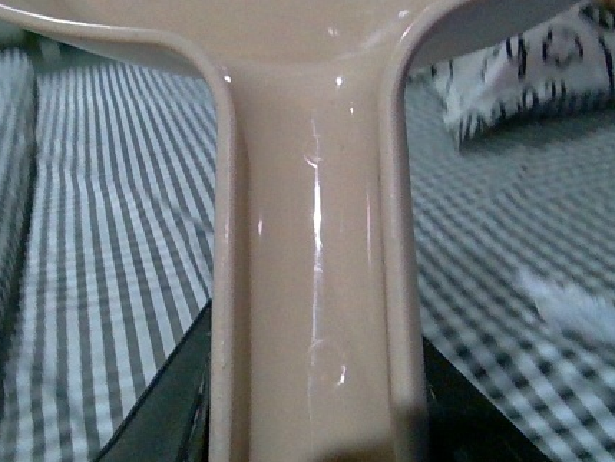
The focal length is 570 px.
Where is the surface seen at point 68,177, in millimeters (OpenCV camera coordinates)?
(-371, -83, 851)

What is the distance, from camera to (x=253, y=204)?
9.2 cm

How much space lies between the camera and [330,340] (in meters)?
0.083

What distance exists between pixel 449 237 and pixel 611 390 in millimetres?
257

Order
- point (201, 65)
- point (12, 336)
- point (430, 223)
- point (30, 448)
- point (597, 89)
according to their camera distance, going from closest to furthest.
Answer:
point (201, 65)
point (30, 448)
point (12, 336)
point (430, 223)
point (597, 89)

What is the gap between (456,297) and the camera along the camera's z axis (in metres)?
0.583

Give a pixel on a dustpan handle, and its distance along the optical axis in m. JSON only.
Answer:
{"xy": [311, 280], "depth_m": 0.087}

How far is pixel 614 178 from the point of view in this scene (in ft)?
2.668

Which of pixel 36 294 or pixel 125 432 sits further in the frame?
pixel 36 294

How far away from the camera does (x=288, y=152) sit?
96 millimetres

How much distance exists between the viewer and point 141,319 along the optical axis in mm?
551

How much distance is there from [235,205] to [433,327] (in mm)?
481

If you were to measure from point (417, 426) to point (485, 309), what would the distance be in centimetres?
52.0

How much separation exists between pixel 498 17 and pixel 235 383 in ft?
0.238

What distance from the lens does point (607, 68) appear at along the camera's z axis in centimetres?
88.5

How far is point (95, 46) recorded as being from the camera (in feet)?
0.345

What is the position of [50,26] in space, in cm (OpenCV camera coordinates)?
(-5.1, -4.0, 10.6)

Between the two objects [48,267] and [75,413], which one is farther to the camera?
[48,267]
